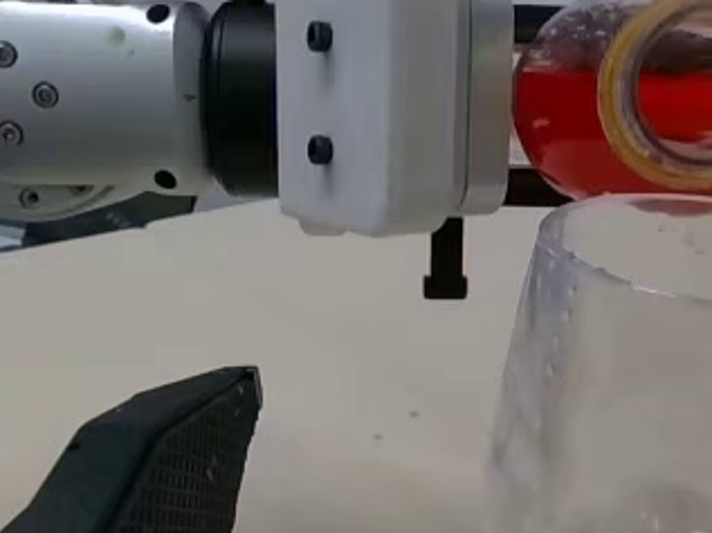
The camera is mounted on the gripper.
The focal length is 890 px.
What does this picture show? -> It shows a robot arm holding a tilted container of red liquid near an empty clear glass.
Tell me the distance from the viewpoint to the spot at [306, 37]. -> approximately 176mm
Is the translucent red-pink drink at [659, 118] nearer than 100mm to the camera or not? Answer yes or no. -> no
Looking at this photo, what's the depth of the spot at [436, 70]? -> approximately 163mm
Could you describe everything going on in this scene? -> A silver robot arm with a white and black gripper reaches across from the left, holding a clear container of red liquid tilted on its side. An empty clear glass stands at the lower right, just below the container's open end. A black gripper finger pokes in at the lower left, and the surface behind is plain and cream-coloured.
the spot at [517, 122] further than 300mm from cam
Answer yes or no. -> no
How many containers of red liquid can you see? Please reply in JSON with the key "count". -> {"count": 1}
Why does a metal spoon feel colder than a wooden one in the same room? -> Metal conducts heat away from your hand faster than wood does.
